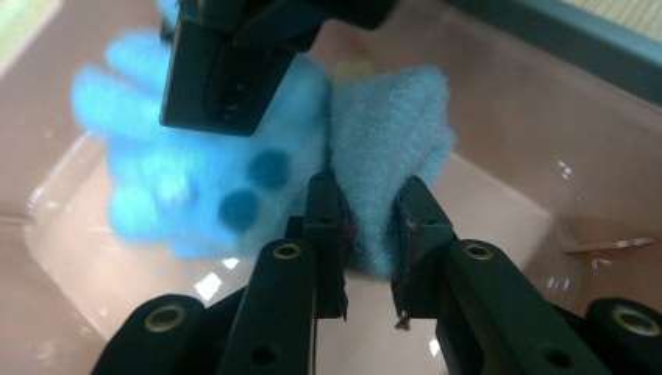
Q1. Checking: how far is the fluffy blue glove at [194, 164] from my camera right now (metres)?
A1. 0.093 m.

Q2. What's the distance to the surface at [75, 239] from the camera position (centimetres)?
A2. 18.2 cm.

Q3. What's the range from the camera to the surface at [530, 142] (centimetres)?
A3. 11.9 cm.

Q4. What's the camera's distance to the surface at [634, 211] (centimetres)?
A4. 11.1 cm.

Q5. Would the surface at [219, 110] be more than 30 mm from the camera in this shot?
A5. Yes.

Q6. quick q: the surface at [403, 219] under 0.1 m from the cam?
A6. Yes.

